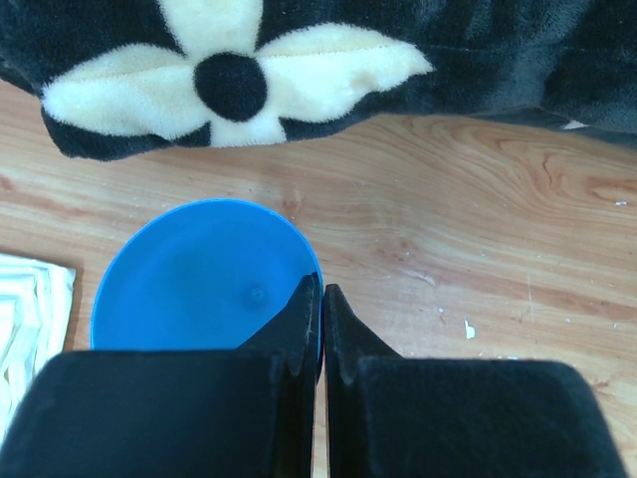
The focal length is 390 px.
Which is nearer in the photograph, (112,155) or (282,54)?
(282,54)

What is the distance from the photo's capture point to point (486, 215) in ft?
1.00

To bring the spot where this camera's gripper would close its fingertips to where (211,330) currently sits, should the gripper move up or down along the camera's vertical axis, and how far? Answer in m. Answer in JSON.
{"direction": "down", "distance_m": 0.019}

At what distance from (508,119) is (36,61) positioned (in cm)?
26.0

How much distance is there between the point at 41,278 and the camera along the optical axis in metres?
0.27

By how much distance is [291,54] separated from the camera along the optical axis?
15.8 centimetres

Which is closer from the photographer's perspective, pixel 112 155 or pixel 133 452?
pixel 133 452

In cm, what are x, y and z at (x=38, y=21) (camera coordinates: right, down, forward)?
(-11.3, -8.7, 15.2)

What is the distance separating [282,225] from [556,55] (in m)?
0.14

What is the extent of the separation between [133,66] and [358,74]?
0.09 metres

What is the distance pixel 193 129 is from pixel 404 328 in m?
0.21

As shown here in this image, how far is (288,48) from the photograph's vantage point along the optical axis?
0.512 feet

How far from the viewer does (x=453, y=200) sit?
30.2 cm

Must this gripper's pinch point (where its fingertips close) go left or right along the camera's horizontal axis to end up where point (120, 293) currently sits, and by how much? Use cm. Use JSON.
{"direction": "left", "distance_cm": 7.3}

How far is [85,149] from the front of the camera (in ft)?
0.59

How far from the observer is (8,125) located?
0.29 meters

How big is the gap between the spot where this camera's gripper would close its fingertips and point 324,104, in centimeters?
8.3

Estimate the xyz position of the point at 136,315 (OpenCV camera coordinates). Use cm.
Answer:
(-7.1, 2.7, 14.5)

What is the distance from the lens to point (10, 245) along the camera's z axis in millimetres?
287

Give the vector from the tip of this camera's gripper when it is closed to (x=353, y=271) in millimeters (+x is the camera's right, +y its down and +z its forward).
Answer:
(23, 4, 150)

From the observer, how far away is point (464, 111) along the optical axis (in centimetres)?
18.8

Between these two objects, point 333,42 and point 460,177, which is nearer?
point 333,42

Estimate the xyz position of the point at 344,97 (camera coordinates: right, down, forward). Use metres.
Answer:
(0.009, -0.064, 0.172)

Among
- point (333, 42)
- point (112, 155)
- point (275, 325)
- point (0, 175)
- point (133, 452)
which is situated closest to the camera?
point (133, 452)

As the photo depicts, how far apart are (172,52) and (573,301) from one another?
32.6cm

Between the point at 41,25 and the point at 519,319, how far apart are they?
1.116 ft

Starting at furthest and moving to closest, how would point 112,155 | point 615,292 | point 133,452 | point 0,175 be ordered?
point 615,292
point 0,175
point 112,155
point 133,452
